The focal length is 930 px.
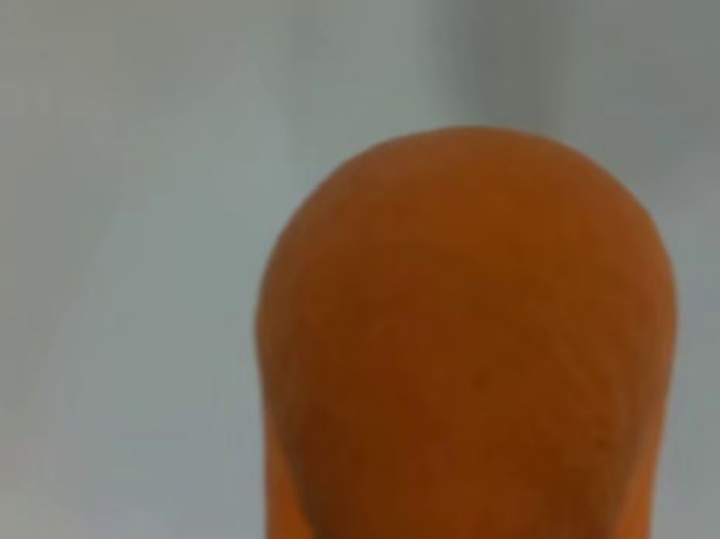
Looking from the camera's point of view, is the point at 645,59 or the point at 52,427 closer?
the point at 645,59

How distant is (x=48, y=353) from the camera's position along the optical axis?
0.27 m

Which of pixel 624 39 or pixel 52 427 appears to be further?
pixel 52 427

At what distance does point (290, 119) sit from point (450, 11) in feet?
0.15

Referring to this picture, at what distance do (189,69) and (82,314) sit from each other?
75 mm

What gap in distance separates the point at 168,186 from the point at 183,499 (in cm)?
9.0

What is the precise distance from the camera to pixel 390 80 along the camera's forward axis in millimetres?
228

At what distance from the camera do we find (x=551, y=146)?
22.2 cm

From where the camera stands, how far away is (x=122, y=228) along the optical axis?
25.4 cm

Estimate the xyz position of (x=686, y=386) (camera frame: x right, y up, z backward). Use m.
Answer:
(0.082, -0.029, -0.230)

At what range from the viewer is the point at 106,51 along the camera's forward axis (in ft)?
0.79

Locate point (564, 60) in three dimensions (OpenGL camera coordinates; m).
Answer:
(0.048, 0.049, -0.218)

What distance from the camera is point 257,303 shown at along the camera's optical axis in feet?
0.78

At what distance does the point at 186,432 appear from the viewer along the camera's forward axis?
0.870 ft

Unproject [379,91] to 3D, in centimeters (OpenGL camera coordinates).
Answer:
(0.5, 4.3, -22.9)

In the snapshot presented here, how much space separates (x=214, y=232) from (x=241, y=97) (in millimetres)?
36

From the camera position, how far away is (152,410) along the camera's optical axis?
266 millimetres

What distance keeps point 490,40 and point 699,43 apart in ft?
0.15

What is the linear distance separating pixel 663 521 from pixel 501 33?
13.1cm

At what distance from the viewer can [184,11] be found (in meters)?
0.23

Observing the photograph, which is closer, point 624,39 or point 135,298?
point 624,39
